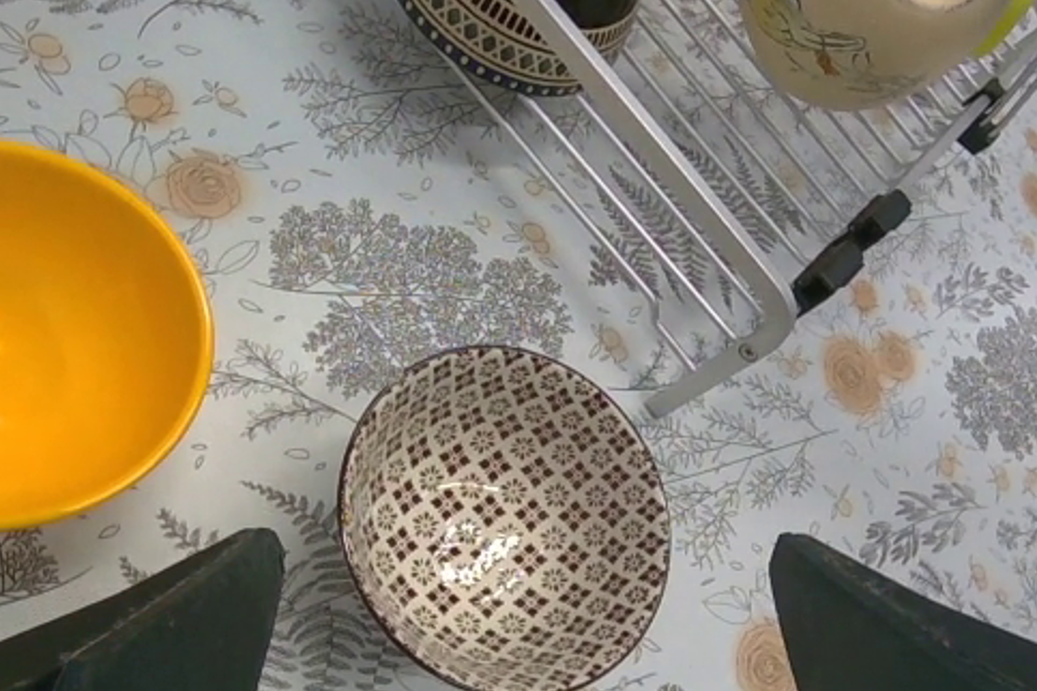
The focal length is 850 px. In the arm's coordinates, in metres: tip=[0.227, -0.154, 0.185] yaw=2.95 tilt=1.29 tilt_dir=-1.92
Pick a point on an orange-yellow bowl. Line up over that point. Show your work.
Orange-yellow bowl: pixel (37, 312)
Spot straight below the gripper: (300, 657)
Gap right in the image ≈ -0.098 m
Gap up in the image ≈ 0.094 m
Image right, in the arm's axes = (cos(yaw), sin(yaw)) = (cos(2.95), sin(2.95)) = (-0.982, 0.190)
Image up, in the arm's axes = (-sin(yaw), cos(yaw)) = (-0.190, -0.982)
Move = gap right × image right + gap up × image up = -0.098 × (-0.982, 0.190) + 0.094 × (-0.190, -0.982) = (0.078, -0.111) m
New position = tip + move = (0.227, -0.154) + (0.078, -0.111) = (0.305, -0.265) m
Length of the move = √(0.078² + (-0.111)²) = 0.136 m
Lined up to begin with (within 0.02 m)? 0.136 ≥ 0.02, so no
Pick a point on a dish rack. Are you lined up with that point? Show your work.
Dish rack: pixel (743, 237)
Spot straight below the gripper: (300, 657)
Gap right in the image ≈ 0.119 m
Gap up in the image ≈ 0.144 m
Image right, in the arm's axes = (cos(yaw), sin(yaw)) = (cos(2.95), sin(2.95)) = (-0.982, 0.190)
Image up, in the arm's axes = (-sin(yaw), cos(yaw)) = (-0.190, -0.982)
Move = gap right × image right + gap up × image up = 0.119 × (-0.982, 0.190) + 0.144 × (-0.190, -0.982) = (-0.144, -0.119) m
New position = tip + move = (0.227, -0.154) + (-0.144, -0.119) = (0.083, -0.273) m
Length of the move = √((-0.144)² + (-0.119)²) = 0.187 m
Lined up (within 0.02 m)? 0.187 ≥ 0.02, so no
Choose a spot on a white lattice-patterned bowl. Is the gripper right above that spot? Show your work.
White lattice-patterned bowl: pixel (503, 518)
Spot straight below the gripper: (300, 657)
Gap right in the image ≈ 0.068 m
Gap up in the image ≈ 0.056 m
Image right, in the arm's axes = (cos(yaw), sin(yaw)) = (cos(2.95), sin(2.95)) = (-0.982, 0.190)
Image up, in the arm's axes = (-sin(yaw), cos(yaw)) = (-0.190, -0.982)
Move = gap right × image right + gap up × image up = 0.068 × (-0.982, 0.190) + 0.056 × (-0.190, -0.982) = (-0.077, -0.042) m
New position = tip + move = (0.227, -0.154) + (-0.077, -0.042) = (0.150, -0.196) m
Length of the move = √((-0.077)² + (-0.042)²) = 0.088 m
Lined up (within 0.02 m)? 0.088 ≥ 0.02, so no
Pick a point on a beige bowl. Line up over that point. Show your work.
Beige bowl: pixel (857, 13)
Spot straight below the gripper: (300, 657)
Gap right in the image ≈ 0.140 m
Gap up in the image ≈ 0.220 m
Image right, in the arm's axes = (cos(yaw), sin(yaw)) = (cos(2.95), sin(2.95)) = (-0.982, 0.190)
Image up, in the arm's axes = (-sin(yaw), cos(yaw)) = (-0.190, -0.982)
Move = gap right × image right + gap up × image up = 0.140 × (-0.982, 0.190) + 0.220 × (-0.190, -0.982) = (-0.179, -0.189) m
New position = tip + move = (0.227, -0.154) + (-0.179, -0.189) = (0.048, -0.343) m
Length of the move = √((-0.179)² + (-0.189)²) = 0.260 m
Lined up to begin with (within 0.02 m)? 0.260 ≥ 0.02, so no
